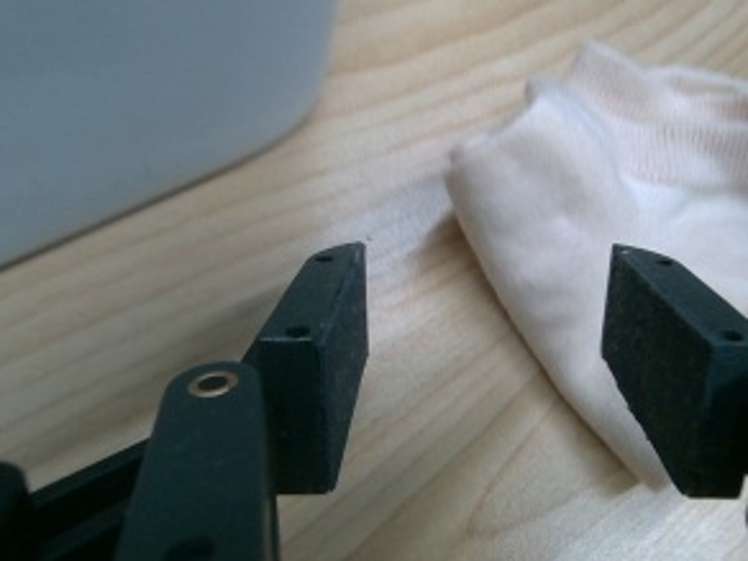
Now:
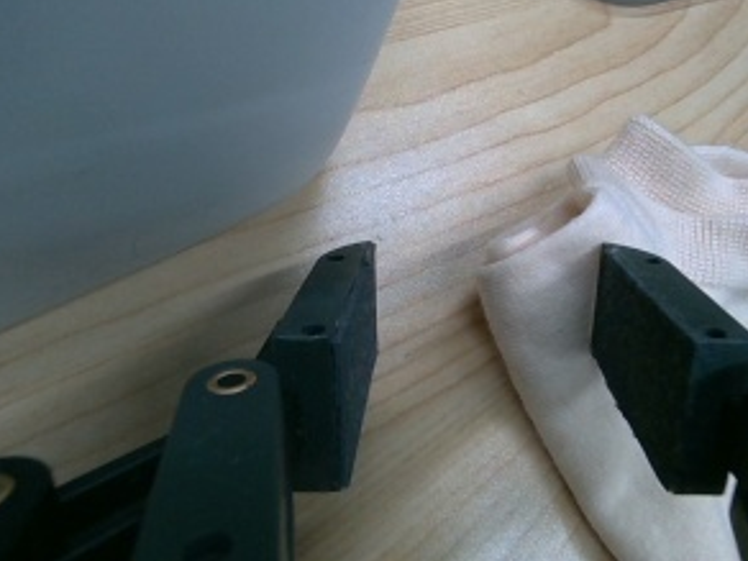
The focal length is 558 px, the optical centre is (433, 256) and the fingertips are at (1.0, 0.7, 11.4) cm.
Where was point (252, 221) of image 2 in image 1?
[251, 163]
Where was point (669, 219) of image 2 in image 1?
[626, 129]
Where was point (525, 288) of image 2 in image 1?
[490, 181]
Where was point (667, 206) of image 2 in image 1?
[623, 118]
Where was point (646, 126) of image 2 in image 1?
[597, 51]
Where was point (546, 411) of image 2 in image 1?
[533, 322]
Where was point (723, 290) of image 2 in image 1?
[680, 188]
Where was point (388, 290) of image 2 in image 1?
[372, 216]
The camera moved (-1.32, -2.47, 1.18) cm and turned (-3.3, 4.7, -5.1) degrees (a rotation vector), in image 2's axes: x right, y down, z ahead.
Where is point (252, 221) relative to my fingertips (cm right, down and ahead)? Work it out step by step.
Same point in image 1: (251, 163)
Lens distortion: small
With the camera's turn undone = (251, 163) rotated by (3.3, -4.7, 5.1) degrees = (207, 108)
Parallax in y = 108 − 221 = -113 px
Pixels from centre = 108 − 256 = -148 px
Depth = (focal length × move down − pixels from centre × move ahead) ÷ parallax = (558 × (-2.47) − (-148) × 1.18) ÷ (-113) = (-1378.26 − (-174.64)) ÷ (-113) = -1203.62 ÷ (-113) = 10.7 cm
Right of the camera = (x − centre x) × depth ÷ focal length = (252 − 433) × 10.7 ÷ 558 = -3.5 cm
Down from the camera = (y − centre y) × depth ÷ focal length = (221 − 256) × 10.7 ÷ 558 = -0.7 cm
Offset = (right, down, depth) − fingertips = (-3.5, -0.7, 10.7) − (1.0, 0.7, 11.4) = (-4.5, -1.4, -0.7) cm
Is that point where the fingertips would close? maybe
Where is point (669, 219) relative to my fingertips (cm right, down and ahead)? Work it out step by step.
Same point in image 1: (626, 129)
Lens distortion: small
With the camera's turn undone = (626, 129) rotated by (3.3, -4.7, 5.1) degrees = (590, 114)
Parallax in y = 114 − 219 = -105 px
Pixels from centre = 114 − 256 = -142 px
Depth = (focal length × move down − pixels from centre × move ahead) ÷ parallax = (558 × (-2.47) − (-142) × 1.18) ÷ (-105) = (-1378.26 − (-167.56)) ÷ (-105) = -1210.7 ÷ (-105) = 11.5 cm
Right of the camera = (x − centre x) × depth ÷ focal length = (669 − 433) × 11.5 ÷ 558 = 4.9 cm
Down from the camera = (y − centre y) × depth ÷ focal length = (219 − 256) × 11.5 ÷ 558 = -0.8 cm
Offset = (right, down, depth) − fingertips = (4.9, -0.8, 11.5) − (1.0, 0.7, 11.4) = (3.9, -1.5, 0.1) cm
Is that point where the fingertips would close? maybe
